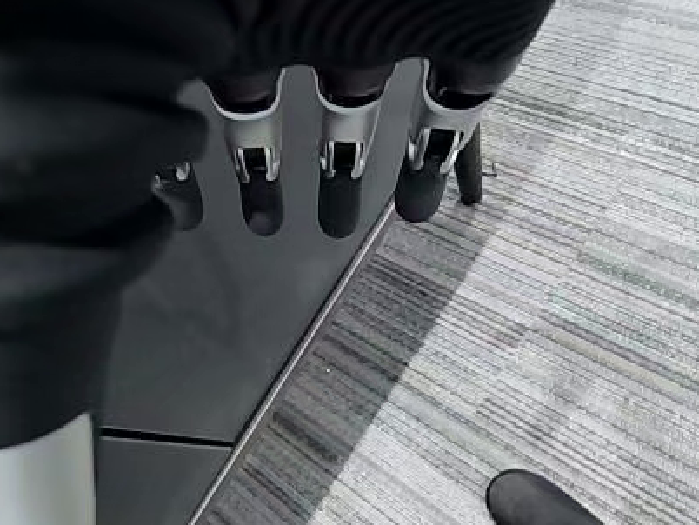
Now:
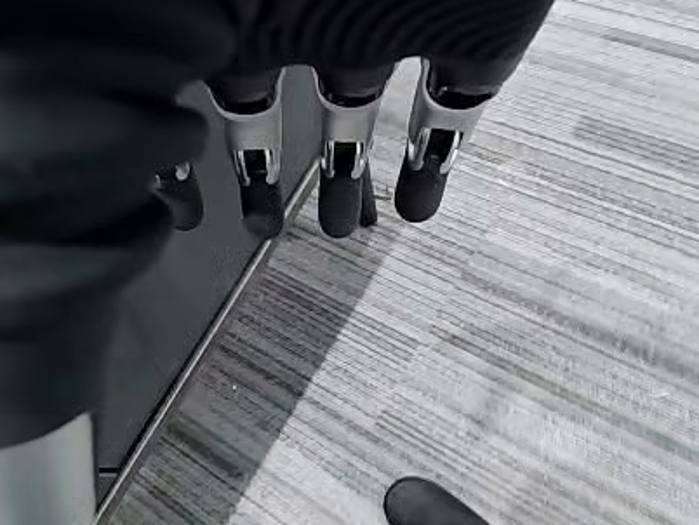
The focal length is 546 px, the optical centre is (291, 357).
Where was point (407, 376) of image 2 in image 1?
[513, 363]
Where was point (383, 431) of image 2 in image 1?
[485, 421]
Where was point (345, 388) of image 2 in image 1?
[444, 374]
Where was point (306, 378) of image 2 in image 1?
[403, 362]
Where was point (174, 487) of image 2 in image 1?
[268, 466]
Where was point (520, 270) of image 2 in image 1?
[645, 250]
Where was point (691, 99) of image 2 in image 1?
out of view
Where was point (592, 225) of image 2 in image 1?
out of view
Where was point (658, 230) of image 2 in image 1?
out of view
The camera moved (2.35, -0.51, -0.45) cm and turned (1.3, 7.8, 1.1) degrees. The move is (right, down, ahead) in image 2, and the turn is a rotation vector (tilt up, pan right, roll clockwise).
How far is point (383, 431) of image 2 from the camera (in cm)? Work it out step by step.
In image 1: (485, 421)
Lens distortion: small
Corrected for the turn = (485, 421) rotated by (-1.3, -7.8, -1.1) degrees = (406, 428)
Parallax in x = 406 - 383 = 23 px
Pixels from centre = 406 - 291 = 115 px
Depth = (focal length * move right - pixels from centre * move ahead) / parallax = (546 * 2.35 - 115 * (-0.45)) / 23 = (1283.1 - (-51.75)) / 23 = 1334.85 / 23 = 58.0 cm
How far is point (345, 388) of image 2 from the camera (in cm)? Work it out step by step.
In image 1: (444, 374)
Lens distortion: small
Corrected for the turn = (444, 374) rotated by (-1.3, -7.8, -1.1) degrees = (367, 384)
Parallax in x = 367 - 345 = 22 px
Pixels from centre = 367 - 291 = 76 px
Depth = (focal length * move right - pixels from centre * move ahead) / parallax = (546 * 2.35 - 76 * (-0.45)) / 22 = (1283.1 - (-34.2)) / 22 = 1317.3 / 22 = 59.9 cm
